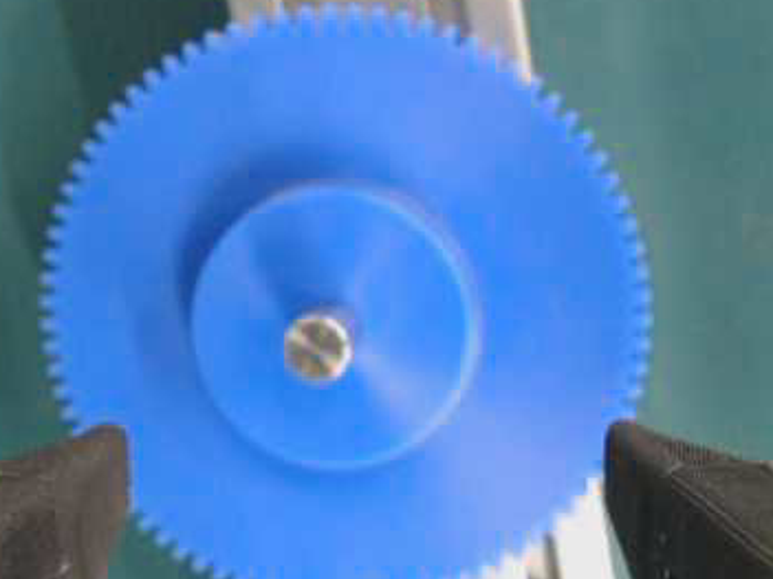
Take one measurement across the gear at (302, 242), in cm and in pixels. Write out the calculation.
Actual size ≈ 12.2 cm
Opposite edges: (169, 57), (522, 546)
Size in the image = √((522 − 169)² + (546 − 57)²) = 603 px
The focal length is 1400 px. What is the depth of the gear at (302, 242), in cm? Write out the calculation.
Depth = focal length × actual size ÷ size in the image = 1400 × 12.2 ÷ 603 = 28.3 cm
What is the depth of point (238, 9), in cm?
29.5
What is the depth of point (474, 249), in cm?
27.9
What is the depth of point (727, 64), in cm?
32.0
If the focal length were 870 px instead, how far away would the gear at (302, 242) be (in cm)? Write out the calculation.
Depth = focal length × actual size ÷ size in the image = 870 × 12.2 ÷ 603 = 17.6 cm
